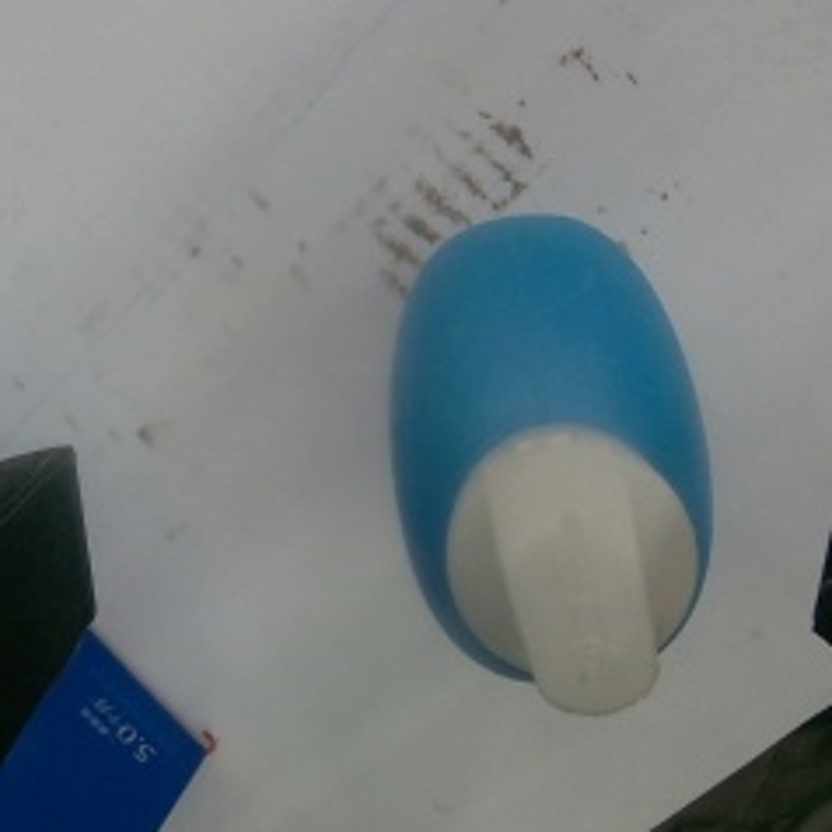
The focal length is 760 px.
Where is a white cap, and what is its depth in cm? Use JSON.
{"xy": [571, 547], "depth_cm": 9.3}
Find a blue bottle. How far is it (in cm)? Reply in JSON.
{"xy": [547, 428], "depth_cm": 10.8}
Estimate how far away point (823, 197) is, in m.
0.259
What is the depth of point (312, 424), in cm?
29.7
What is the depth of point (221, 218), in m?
0.288
